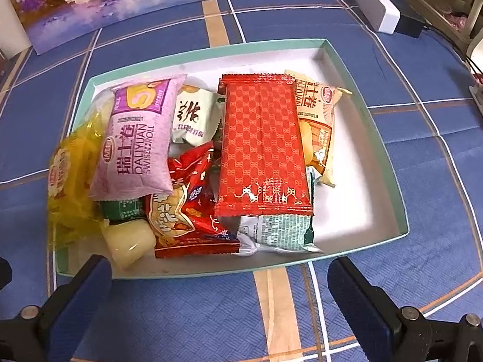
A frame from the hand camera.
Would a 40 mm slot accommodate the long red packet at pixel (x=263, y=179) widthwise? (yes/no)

No.

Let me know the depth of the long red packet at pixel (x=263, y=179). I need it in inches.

~6.3 in.

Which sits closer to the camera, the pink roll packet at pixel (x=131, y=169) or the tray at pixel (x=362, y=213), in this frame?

The pink roll packet.

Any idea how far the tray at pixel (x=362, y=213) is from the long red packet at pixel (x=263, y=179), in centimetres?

~10.6 cm.

